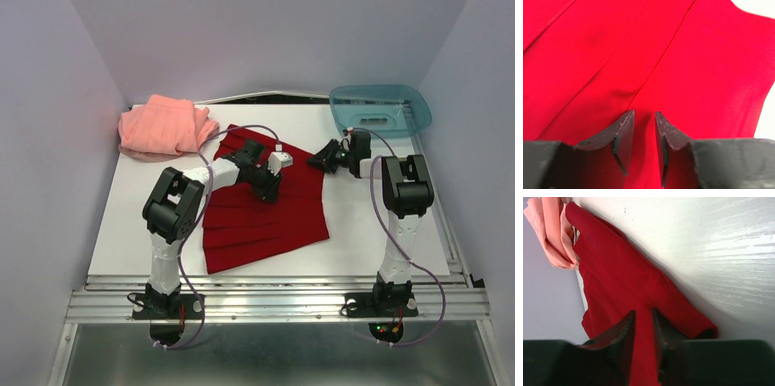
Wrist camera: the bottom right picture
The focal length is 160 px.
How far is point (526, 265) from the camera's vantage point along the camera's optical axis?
2.138 feet

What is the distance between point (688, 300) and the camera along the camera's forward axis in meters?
0.120

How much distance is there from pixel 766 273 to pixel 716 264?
0.027 meters

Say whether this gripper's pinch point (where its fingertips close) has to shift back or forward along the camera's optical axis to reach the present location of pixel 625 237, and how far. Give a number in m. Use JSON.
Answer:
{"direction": "forward", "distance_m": 0.032}

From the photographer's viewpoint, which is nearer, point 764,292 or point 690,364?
point 690,364

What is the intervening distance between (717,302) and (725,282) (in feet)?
0.045

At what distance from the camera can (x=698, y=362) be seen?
1.20 inches

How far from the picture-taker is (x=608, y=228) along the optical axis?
20.6cm

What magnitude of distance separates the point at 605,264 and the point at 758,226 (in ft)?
0.635

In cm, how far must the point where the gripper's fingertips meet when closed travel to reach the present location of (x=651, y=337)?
3.0

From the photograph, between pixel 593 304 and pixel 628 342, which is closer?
pixel 628 342

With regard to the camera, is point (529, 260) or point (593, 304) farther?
point (529, 260)

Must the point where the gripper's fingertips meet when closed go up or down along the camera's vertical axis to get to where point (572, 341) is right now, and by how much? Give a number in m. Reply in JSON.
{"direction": "down", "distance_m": 0.237}

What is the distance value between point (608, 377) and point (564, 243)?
58.5cm

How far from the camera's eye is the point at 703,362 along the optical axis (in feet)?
0.098

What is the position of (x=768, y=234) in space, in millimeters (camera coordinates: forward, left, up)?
(68, -53, 26)

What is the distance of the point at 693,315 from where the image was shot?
109 millimetres

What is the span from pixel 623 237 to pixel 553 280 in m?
0.676

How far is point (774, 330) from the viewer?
2.90 inches

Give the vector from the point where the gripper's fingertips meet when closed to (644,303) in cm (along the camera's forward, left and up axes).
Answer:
(1.1, 0.0, 0.9)

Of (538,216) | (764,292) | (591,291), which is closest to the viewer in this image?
(764,292)

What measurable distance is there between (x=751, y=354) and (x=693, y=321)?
0.253 feet

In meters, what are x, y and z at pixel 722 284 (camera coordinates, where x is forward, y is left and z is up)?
(0.092, -0.044, 0.005)

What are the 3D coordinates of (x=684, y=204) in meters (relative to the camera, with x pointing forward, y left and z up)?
(0.101, -0.023, 0.059)

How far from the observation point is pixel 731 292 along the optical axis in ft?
0.288

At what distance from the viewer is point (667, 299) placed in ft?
0.415

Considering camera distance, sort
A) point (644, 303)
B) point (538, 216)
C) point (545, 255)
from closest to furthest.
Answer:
point (644, 303), point (538, 216), point (545, 255)
